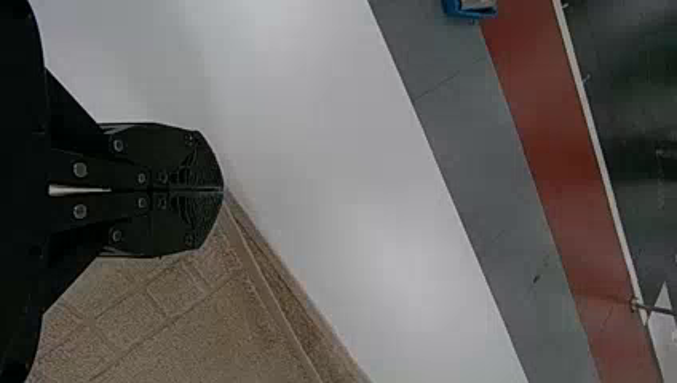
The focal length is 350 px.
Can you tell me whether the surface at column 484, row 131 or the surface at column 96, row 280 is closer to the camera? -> the surface at column 96, row 280
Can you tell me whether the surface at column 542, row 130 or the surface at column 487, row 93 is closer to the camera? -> the surface at column 487, row 93
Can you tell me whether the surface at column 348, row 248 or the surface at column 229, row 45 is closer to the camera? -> the surface at column 229, row 45
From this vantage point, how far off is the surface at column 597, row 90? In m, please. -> approx. 2.52 m
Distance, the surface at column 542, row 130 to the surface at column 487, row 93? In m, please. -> approx. 0.55 m
